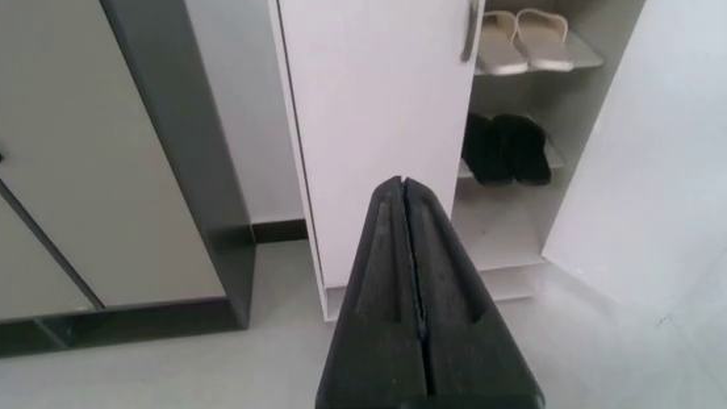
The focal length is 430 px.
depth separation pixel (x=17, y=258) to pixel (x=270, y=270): 37.7 cm
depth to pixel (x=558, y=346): 99.8 cm
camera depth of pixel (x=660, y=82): 62.7 cm
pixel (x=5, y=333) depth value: 98.1 cm
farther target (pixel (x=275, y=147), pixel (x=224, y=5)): pixel (x=275, y=147)
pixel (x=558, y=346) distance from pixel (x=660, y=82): 63.1 cm
